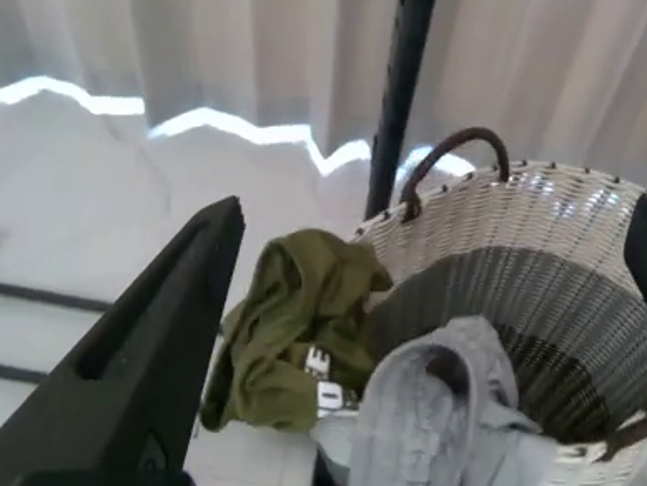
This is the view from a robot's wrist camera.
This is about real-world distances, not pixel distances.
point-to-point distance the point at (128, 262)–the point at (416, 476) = 0.8m
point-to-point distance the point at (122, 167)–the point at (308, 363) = 1.0m
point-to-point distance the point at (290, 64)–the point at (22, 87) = 0.7m
